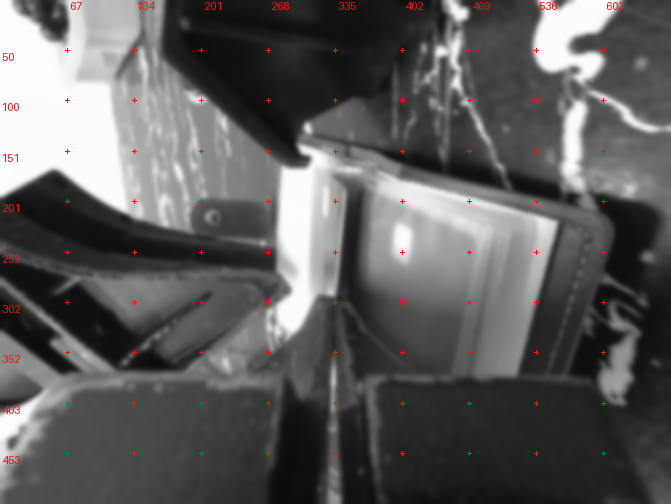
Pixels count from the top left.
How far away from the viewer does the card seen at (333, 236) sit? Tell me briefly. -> It's roughly 150 mm from the lens.
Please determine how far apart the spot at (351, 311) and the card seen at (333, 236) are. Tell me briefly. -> About 33 mm, straight-line.
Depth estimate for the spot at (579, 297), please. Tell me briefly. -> Depth: 90 mm.
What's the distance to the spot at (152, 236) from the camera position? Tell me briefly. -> Roughly 197 mm.
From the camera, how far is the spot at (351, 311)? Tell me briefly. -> I'd estimate 128 mm.
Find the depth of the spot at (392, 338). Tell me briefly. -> Depth: 131 mm.
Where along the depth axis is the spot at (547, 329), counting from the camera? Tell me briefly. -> I'd estimate 94 mm.
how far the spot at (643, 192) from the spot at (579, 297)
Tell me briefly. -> I get 26 mm.
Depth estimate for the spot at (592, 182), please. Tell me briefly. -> Approximately 93 mm.
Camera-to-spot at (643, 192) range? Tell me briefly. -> Close to 86 mm.
